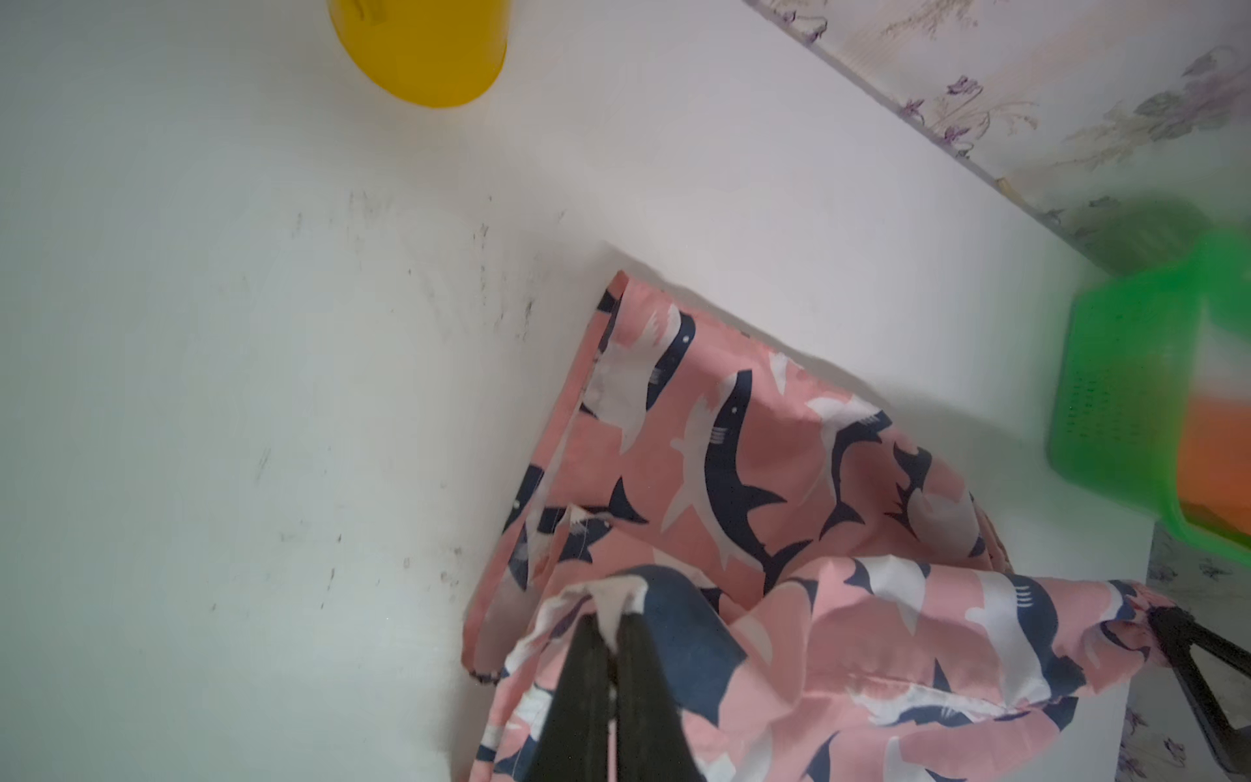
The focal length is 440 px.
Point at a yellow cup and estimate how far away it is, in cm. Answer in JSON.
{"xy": [427, 47], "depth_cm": 21.0}
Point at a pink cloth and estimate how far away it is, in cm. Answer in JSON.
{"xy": [732, 503], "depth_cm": 31.1}
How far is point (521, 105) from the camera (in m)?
0.271
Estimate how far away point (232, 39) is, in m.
0.221
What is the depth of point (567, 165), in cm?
28.1
